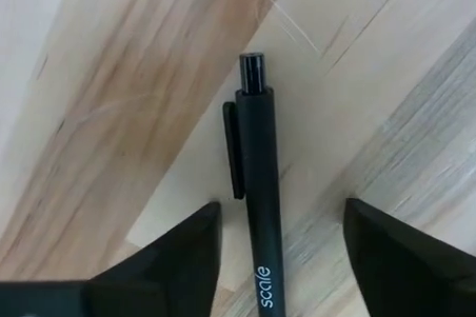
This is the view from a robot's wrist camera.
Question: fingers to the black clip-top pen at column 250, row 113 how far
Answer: Close to 0.038 metres.

